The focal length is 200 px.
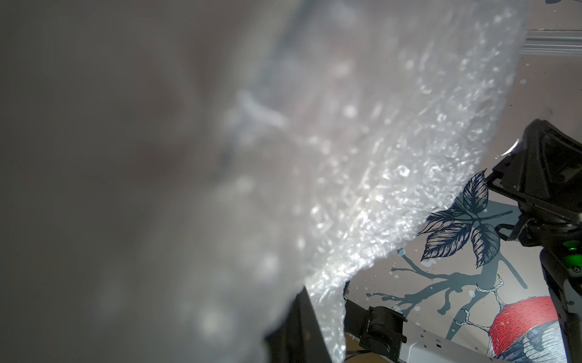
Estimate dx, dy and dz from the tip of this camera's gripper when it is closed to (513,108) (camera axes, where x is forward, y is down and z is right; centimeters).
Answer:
(50.7, -24.5, 66.3)

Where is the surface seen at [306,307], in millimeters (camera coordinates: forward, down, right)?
(78, 46, 7)

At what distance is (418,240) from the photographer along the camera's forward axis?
0.711 meters

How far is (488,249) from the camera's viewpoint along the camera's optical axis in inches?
24.69

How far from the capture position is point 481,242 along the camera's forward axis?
635 mm

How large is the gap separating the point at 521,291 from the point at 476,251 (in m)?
0.137

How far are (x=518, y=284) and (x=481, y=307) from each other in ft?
0.390

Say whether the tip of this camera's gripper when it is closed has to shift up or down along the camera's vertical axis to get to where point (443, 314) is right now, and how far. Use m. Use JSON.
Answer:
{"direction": "down", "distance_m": 0.374}

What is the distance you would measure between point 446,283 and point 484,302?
0.327 feet

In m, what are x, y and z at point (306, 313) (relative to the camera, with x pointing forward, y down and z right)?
(0.075, 0.046, 0.006)

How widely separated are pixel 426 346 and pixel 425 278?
33.6 centimetres

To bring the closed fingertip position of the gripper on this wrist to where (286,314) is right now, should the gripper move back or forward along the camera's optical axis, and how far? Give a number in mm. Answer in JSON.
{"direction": "back", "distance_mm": 23}

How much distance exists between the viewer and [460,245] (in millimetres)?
659

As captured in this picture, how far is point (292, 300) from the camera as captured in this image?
61 mm

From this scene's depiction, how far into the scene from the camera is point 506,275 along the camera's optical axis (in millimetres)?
610

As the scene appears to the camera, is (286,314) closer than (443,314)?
Yes

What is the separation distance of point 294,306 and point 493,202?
0.819m

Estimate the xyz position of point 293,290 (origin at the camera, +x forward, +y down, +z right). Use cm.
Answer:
(6.0, 3.1, 0.1)

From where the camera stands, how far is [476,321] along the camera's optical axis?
64.1cm

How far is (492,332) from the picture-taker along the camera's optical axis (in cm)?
62.4

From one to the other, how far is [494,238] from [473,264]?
0.097m

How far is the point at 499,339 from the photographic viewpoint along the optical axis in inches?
24.27
